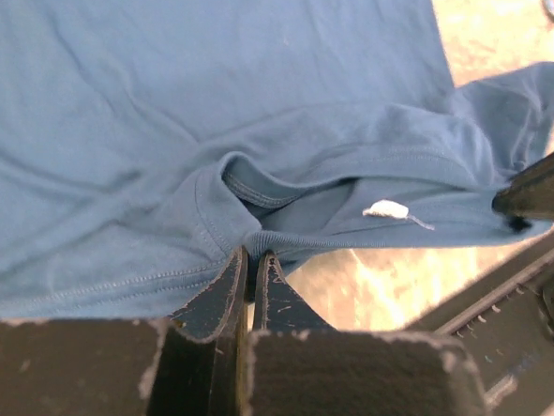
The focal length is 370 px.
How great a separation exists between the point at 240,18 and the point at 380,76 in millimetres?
136

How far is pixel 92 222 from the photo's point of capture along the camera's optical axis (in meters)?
0.238

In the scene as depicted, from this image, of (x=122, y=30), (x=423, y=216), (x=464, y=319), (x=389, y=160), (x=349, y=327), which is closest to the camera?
(x=423, y=216)

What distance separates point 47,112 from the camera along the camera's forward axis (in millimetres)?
239

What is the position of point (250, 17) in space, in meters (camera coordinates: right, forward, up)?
(-0.022, 0.302, 0.156)

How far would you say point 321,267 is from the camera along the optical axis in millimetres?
296

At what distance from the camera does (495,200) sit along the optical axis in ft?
0.686

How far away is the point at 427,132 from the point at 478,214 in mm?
61

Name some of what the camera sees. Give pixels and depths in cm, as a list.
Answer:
- small white label (387,209): 18.5 cm

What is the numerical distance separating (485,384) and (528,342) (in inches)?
2.72

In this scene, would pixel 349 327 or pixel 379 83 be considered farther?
pixel 379 83

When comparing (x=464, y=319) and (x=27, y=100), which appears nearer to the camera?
(x=27, y=100)

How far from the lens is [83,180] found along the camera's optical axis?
24.1 centimetres

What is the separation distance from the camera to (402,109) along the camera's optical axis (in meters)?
0.257

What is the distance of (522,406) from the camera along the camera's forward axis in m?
0.344

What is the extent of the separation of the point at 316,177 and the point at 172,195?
3.85 inches

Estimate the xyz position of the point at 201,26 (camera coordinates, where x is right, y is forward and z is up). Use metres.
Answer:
(-0.059, 0.285, 0.141)

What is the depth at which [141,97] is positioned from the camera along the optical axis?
0.262 meters
